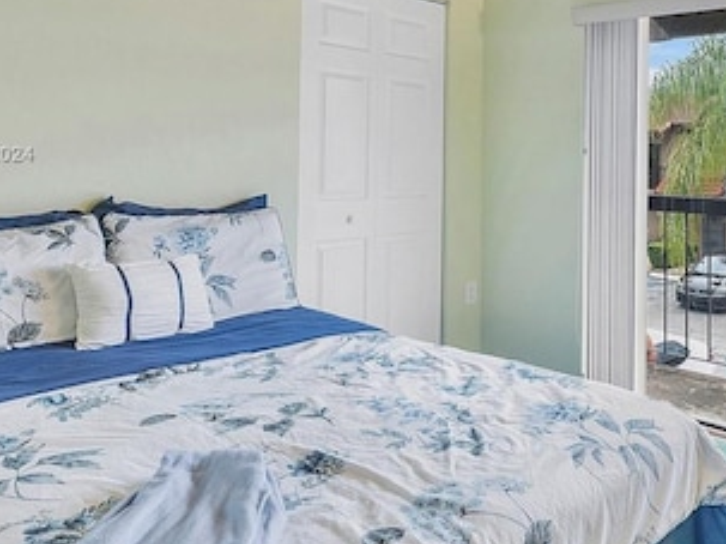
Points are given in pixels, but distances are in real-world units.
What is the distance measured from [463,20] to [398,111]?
2.18 feet

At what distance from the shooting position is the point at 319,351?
7.57 ft

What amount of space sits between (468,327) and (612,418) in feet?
7.83

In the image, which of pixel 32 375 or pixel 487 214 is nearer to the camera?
pixel 32 375

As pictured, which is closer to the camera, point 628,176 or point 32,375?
point 32,375

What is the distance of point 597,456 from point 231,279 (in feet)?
5.13

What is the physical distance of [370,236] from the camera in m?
3.63

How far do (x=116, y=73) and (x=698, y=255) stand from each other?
8.45 feet

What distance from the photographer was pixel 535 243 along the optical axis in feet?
12.4

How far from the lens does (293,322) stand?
2639 millimetres

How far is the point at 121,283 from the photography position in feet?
7.88

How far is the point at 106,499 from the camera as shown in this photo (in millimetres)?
1413

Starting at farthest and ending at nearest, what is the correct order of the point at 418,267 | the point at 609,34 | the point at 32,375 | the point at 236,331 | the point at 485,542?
the point at 418,267, the point at 609,34, the point at 236,331, the point at 32,375, the point at 485,542

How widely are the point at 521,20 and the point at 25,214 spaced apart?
7.94ft

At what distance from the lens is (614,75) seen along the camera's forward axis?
10.8 ft

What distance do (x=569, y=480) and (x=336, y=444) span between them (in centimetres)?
48

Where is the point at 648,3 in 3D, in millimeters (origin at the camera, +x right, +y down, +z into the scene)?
(1288, -1210, 3038)

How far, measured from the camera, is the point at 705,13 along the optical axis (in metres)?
2.98

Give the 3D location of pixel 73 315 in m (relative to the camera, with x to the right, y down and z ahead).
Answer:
(-0.84, 0.11, 2.44)

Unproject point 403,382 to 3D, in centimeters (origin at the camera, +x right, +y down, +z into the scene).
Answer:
(12, 28, 200)

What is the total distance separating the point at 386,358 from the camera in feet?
7.27

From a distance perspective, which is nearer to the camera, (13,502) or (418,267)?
(13,502)

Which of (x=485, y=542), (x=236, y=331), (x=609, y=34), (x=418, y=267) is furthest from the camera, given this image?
(x=418, y=267)
